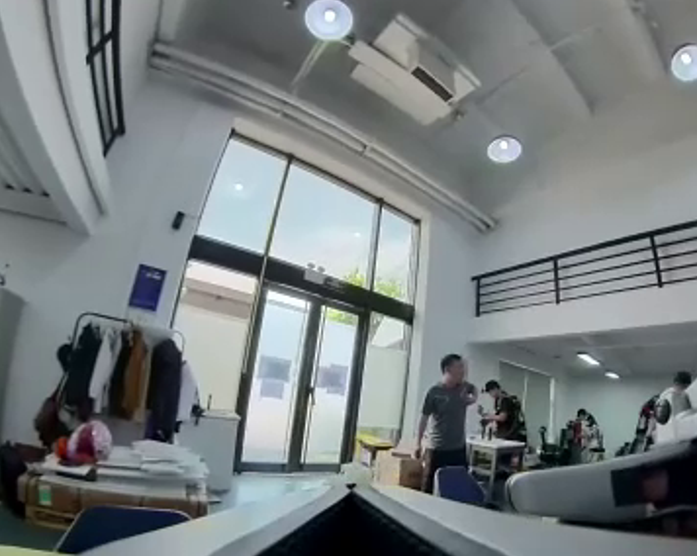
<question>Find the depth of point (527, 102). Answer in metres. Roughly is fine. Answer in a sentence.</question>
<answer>Point (527, 102) sits 4.3m from the camera.</answer>
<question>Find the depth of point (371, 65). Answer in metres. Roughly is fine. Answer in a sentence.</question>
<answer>Point (371, 65) sits 3.6m from the camera.</answer>
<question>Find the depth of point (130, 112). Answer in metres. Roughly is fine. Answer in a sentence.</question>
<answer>Point (130, 112) sits 3.0m from the camera.</answer>
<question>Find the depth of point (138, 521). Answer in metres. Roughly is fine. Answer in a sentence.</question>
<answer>Point (138, 521) sits 0.5m from the camera.</answer>
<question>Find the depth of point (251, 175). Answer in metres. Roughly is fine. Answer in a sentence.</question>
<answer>Point (251, 175) sits 4.0m from the camera.</answer>
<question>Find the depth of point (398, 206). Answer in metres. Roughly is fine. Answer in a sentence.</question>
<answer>Point (398, 206) sits 5.2m from the camera.</answer>
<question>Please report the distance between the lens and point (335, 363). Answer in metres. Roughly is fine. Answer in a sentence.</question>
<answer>The depth of point (335, 363) is 3.9m.</answer>
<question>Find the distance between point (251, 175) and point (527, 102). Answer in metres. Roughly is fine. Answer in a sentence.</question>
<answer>The vector from point (251, 175) to point (527, 102) has a length of 4.5m.</answer>
